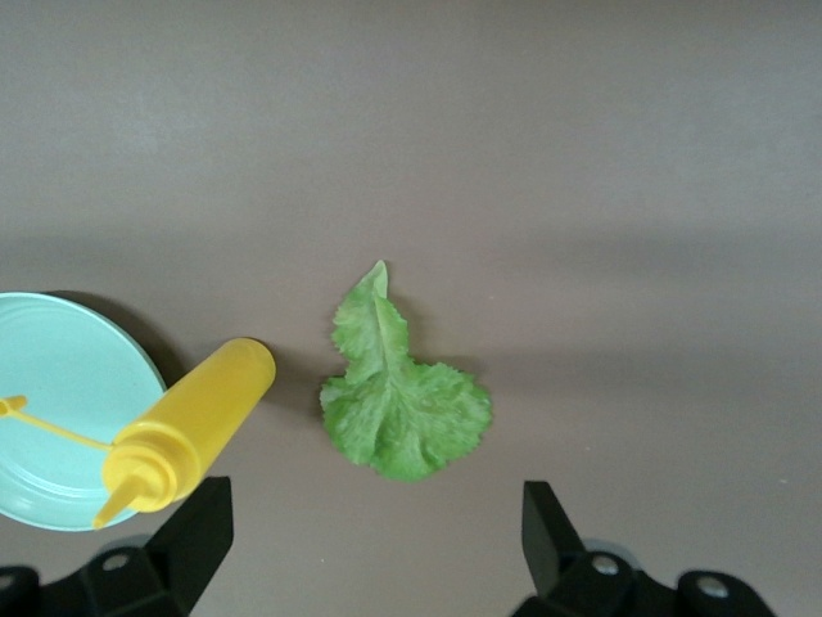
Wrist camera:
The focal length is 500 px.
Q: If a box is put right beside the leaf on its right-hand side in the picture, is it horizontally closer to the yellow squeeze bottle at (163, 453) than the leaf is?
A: no
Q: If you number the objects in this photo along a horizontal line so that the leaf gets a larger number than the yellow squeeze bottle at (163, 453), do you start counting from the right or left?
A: left
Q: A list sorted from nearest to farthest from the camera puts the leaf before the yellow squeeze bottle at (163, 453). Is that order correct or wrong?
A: wrong
